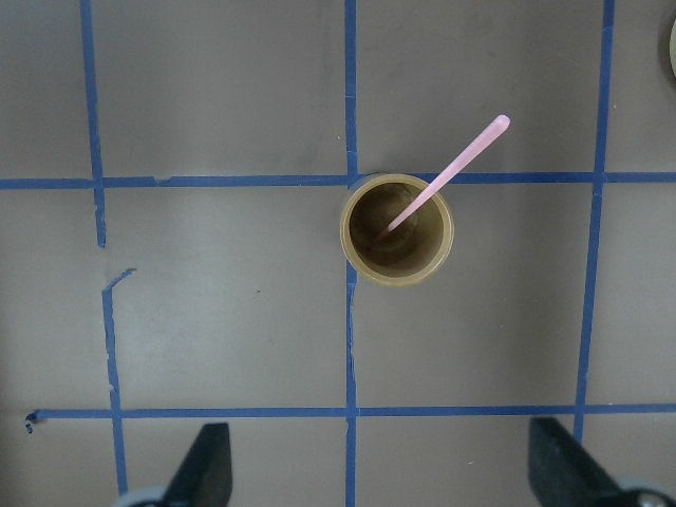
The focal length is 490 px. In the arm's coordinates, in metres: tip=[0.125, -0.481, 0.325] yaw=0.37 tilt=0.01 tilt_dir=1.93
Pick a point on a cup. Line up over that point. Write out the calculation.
Cup: at (407, 258)
Spot straight below the gripper: (353, 279)
Offset right in the image ~ 0.047 m
Offset up in the image ~ 0.026 m
Image right, in the arm's axes = (cos(yaw), sin(yaw)) = (cos(0.37), sin(0.37)) = (0.932, 0.362)
Image up, in the arm's axes = (-sin(yaw), cos(yaw)) = (-0.362, 0.932)
Move = offset right * image right + offset up * image up = 0.047 * (0.932, 0.362) + 0.026 * (-0.362, 0.932) = (0.034, 0.041) m
Target = tip + move = (0.125, -0.481) + (0.034, 0.041) = (0.159, -0.440) m
Distance to move = sqrt(0.034**2 + 0.041**2) = 0.053 m
Already lined up (within 0.02 m)? 0.053 >= 0.02, so no
